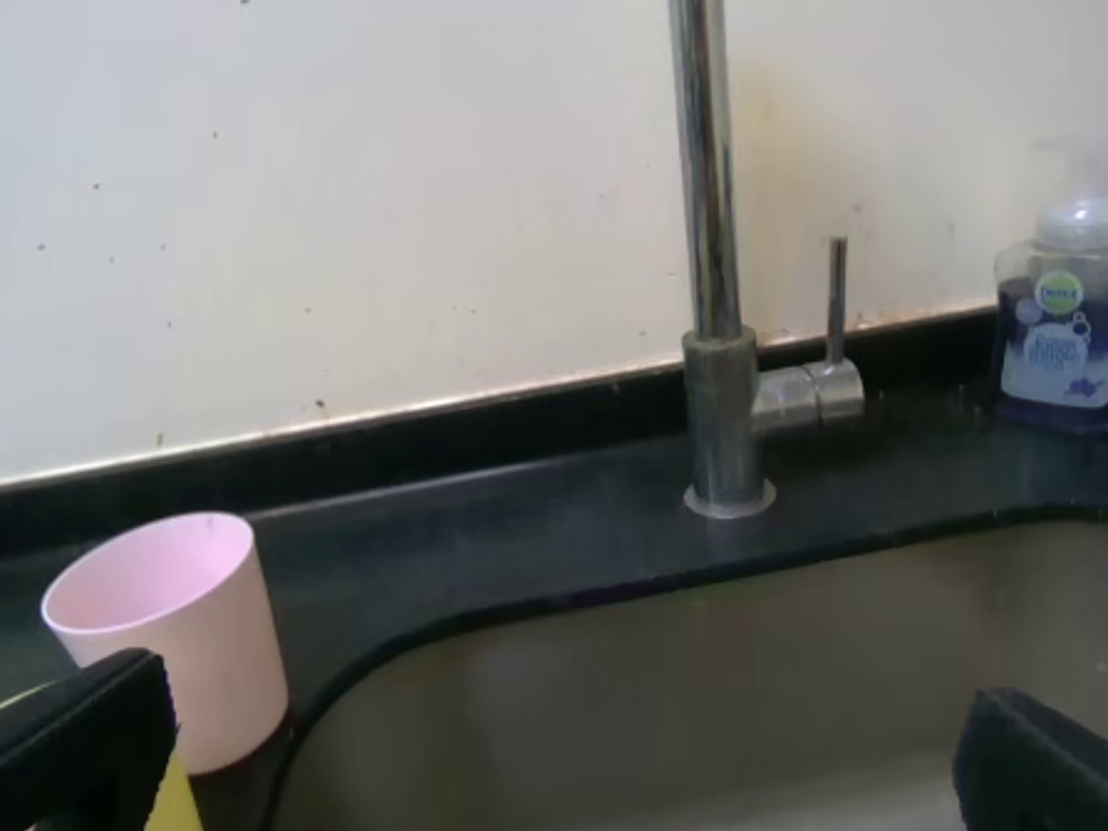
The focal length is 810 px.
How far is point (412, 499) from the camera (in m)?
0.511
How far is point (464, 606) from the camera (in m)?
0.403
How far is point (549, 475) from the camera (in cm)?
51.5
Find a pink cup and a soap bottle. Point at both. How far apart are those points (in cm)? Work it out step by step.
Pink cup: pixel (157, 571), depth ≈ 34.1 cm
Soap bottle: pixel (1077, 274), depth ≈ 45.9 cm
Offset in the image plane ≈ 48.6 cm
Depth offset = 45.9 - 34.1 = 11.8 cm
Distance = √(offset in the image plane² + depth offset²) = √(48.6² + 11.8²) = 50.0 cm
